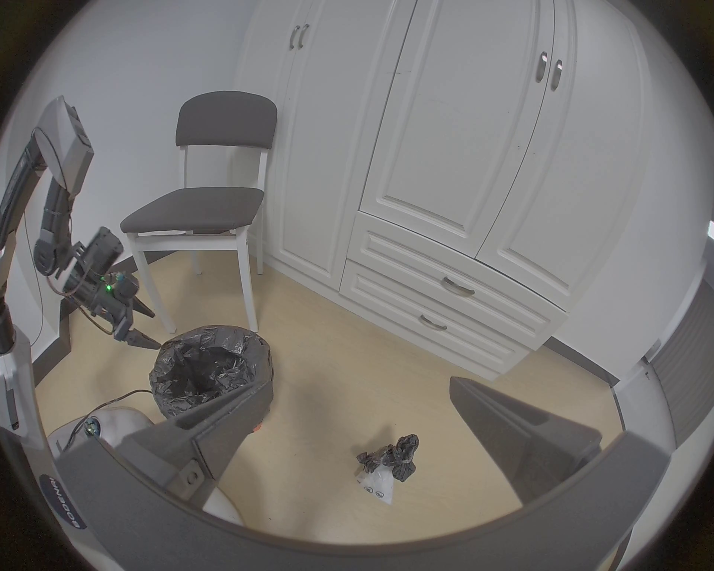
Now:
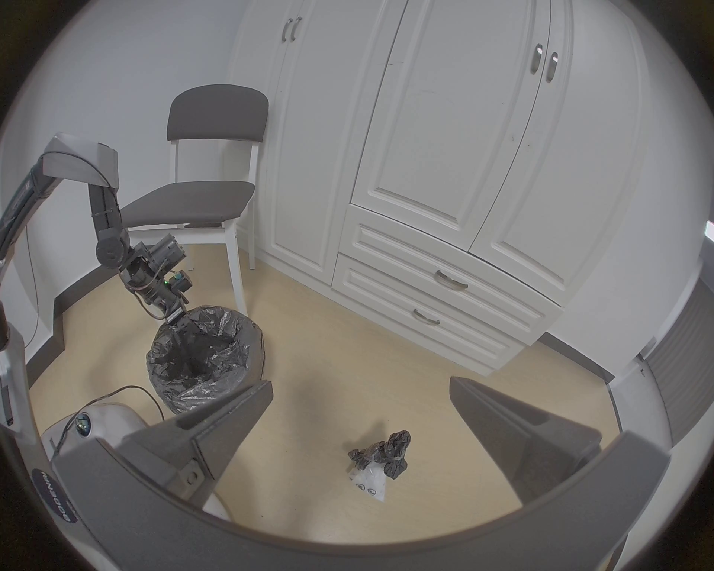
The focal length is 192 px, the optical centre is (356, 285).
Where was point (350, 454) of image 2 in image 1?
[359, 457]
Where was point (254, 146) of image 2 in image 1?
[263, 153]
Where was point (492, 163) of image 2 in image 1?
[498, 171]
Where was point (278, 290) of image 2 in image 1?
[286, 295]
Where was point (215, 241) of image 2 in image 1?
[226, 247]
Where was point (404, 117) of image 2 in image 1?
[412, 126]
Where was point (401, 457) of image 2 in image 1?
[409, 460]
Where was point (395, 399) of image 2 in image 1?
[402, 404]
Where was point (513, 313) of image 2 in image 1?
[518, 319]
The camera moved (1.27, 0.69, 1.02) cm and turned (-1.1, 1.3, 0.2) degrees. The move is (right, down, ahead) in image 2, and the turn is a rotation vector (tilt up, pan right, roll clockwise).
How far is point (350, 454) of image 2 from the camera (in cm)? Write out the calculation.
Match in image 1: (359, 457)
Lens distortion: too large to triangulate
Depth by eye ≈ 37.4 cm
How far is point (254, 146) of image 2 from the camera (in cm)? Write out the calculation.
Match in image 1: (263, 153)
Lens distortion: too large to triangulate
Depth by eye ≈ 57.2 cm
